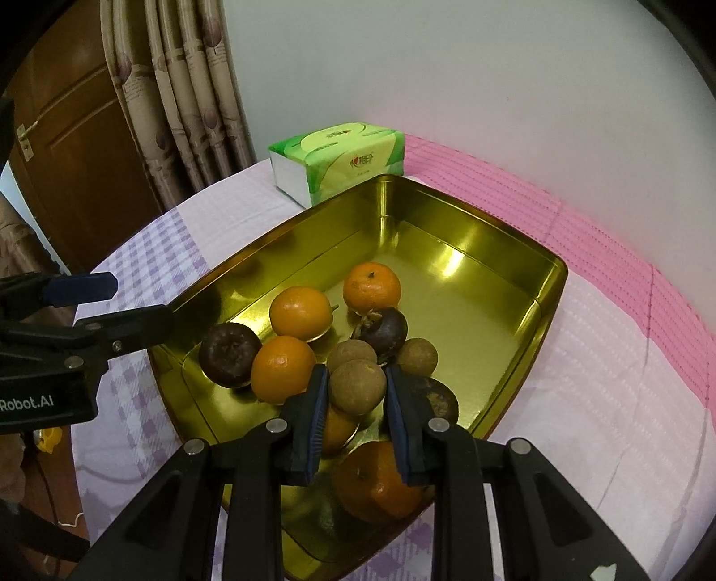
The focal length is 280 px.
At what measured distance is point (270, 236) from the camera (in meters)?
0.18

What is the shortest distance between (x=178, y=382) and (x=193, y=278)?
11.4 centimetres

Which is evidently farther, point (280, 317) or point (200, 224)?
point (200, 224)

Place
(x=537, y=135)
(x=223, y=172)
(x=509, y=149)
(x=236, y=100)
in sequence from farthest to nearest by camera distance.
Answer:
(x=223, y=172)
(x=236, y=100)
(x=509, y=149)
(x=537, y=135)

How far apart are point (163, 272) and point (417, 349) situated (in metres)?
0.27

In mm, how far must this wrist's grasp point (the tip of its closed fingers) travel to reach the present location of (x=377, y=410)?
36

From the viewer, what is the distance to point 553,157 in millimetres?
257

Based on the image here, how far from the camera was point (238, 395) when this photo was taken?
160 mm

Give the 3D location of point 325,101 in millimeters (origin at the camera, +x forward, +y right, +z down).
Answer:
(509, -71, -466)

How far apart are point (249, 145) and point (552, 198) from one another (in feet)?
3.51

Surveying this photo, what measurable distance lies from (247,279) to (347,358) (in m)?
0.11

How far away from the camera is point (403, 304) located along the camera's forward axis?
0.20 metres

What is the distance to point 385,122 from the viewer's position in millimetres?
440

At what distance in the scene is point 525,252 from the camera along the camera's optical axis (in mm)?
172

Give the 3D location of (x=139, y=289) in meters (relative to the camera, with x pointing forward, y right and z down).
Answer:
(0.230, -0.234, -0.015)

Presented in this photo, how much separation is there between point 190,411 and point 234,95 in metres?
1.10

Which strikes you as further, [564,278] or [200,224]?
[200,224]

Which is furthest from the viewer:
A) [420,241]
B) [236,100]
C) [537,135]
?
[236,100]

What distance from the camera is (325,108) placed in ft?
1.73

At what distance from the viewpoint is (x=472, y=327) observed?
17.9 centimetres

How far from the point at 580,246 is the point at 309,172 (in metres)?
0.30

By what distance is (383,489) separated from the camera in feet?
0.30

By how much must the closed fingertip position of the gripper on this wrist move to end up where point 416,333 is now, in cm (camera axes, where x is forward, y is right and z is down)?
(5.1, 3.9, -1.6)

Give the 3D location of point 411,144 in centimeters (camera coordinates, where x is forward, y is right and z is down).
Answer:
(38.8, 8.9, -25.8)

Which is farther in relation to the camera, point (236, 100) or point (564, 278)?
point (236, 100)

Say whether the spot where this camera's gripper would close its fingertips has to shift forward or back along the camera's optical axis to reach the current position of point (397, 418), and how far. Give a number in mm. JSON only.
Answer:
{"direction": "back", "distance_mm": 42}

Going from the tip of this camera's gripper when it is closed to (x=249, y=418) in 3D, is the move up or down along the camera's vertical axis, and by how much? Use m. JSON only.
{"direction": "down", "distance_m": 0.034}
